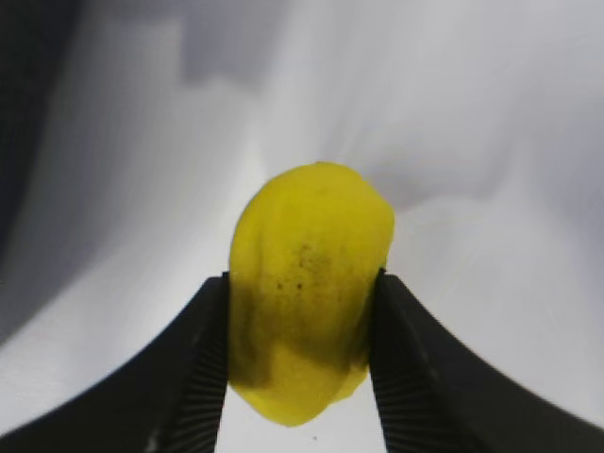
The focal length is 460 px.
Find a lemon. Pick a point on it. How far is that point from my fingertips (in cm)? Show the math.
Where the fingertips would meet: pixel (299, 306), depth ≈ 12.1 cm
Lemon: pixel (313, 236), depth ≈ 11.1 cm
Ahead = object depth − fingertip depth = 11.1 − 12.1 = -1.0 cm
Right of the fingertips ≈ 0.3 cm
Down from the fingertips ≈ -1.9 cm
Distance = √(ahead² + right² + down²) = √((-1.0)² + 0.3² + (-1.9)²) = 2.2 cm
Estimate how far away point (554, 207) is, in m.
0.17
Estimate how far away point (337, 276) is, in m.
0.11
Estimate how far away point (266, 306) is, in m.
0.11
